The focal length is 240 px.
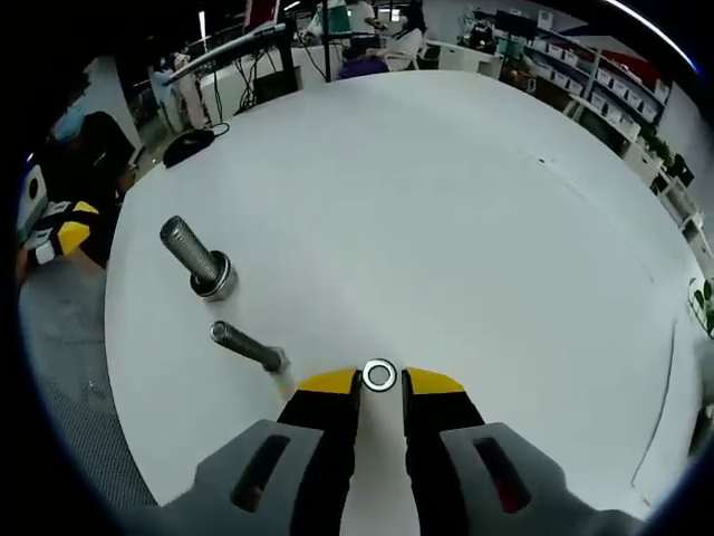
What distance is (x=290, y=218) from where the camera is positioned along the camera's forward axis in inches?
7.37

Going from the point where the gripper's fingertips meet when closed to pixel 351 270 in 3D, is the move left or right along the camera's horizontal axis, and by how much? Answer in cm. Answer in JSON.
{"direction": "left", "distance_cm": 2.3}

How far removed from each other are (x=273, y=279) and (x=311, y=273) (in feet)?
0.09

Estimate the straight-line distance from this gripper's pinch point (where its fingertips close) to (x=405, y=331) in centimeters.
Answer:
2.2

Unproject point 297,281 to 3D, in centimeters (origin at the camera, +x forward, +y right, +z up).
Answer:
(15.5, -4.9, -1.0)

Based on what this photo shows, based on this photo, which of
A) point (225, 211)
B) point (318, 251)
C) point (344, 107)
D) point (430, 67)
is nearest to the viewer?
point (318, 251)

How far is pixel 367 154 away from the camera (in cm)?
23.6

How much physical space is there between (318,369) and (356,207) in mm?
128

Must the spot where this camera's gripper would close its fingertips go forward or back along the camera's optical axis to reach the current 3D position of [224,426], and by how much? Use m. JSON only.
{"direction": "back", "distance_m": 0.026}

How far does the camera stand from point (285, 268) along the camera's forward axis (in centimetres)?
16.1

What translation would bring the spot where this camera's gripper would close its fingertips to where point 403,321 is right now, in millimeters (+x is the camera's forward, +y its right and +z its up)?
(12, 9, 23)

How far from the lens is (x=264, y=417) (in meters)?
0.11

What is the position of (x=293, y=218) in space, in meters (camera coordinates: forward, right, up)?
(0.187, -0.063, 0.040)

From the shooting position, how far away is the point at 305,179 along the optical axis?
0.21 m

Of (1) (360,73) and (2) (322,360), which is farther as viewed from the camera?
(1) (360,73)

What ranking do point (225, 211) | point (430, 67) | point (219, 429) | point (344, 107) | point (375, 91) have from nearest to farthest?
1. point (219, 429)
2. point (225, 211)
3. point (344, 107)
4. point (375, 91)
5. point (430, 67)

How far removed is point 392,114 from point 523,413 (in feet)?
1.25

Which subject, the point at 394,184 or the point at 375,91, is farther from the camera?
the point at 375,91

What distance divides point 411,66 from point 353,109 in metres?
1.95

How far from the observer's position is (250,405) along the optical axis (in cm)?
11.0

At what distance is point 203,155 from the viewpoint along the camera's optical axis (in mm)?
278

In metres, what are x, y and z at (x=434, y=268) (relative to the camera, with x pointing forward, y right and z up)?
(0.159, 0.044, -0.001)

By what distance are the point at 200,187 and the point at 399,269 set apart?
10.38 inches

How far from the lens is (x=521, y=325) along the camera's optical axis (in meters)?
0.13

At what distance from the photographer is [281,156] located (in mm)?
243

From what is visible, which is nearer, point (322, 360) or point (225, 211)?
point (322, 360)

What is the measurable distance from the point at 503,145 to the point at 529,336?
26.7cm
